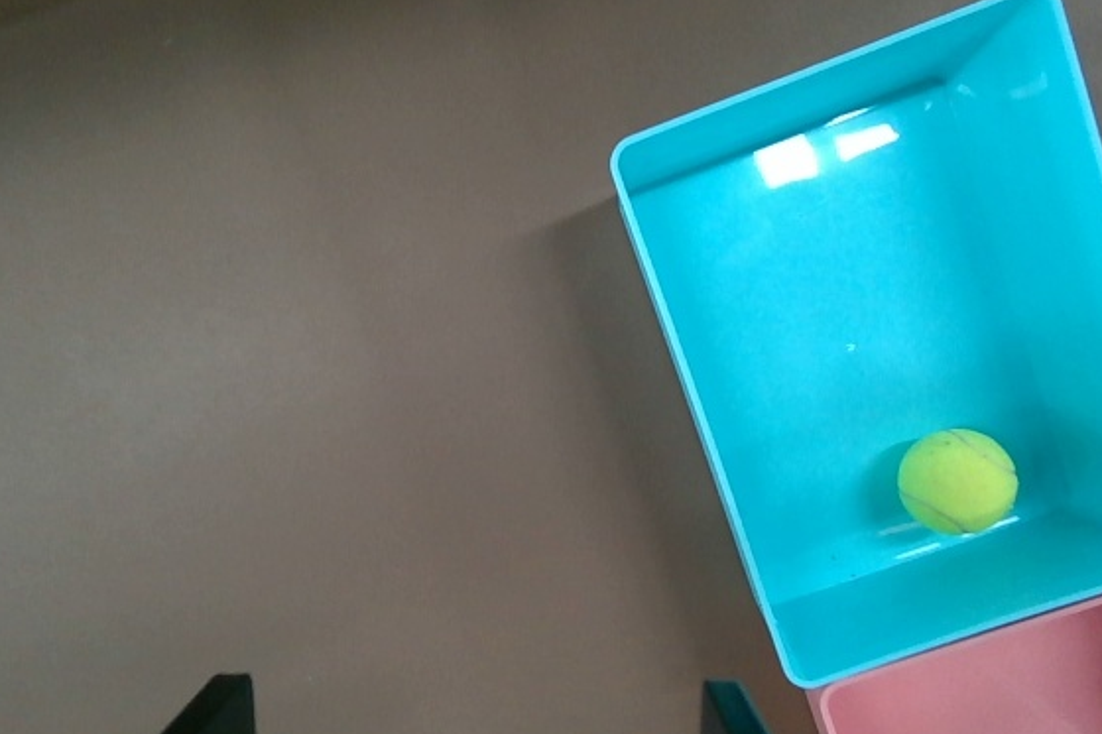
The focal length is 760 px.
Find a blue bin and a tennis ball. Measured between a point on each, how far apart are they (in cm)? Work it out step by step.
Blue bin: pixel (880, 239), depth ≈ 49.8 cm
Tennis ball: pixel (955, 477), depth ≈ 45.4 cm
Offset in the image plane ≈ 15.6 cm
Depth offset = 49.8 - 45.4 = 4.4 cm
Straight-line distance = √(offset in the image plane² + depth offset²) = √(15.6² + 4.4²) = 16.2 cm
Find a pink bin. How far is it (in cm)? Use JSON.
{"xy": [1026, 723], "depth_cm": 52.3}
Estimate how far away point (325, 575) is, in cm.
53.6
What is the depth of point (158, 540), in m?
0.54
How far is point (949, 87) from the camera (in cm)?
48.3
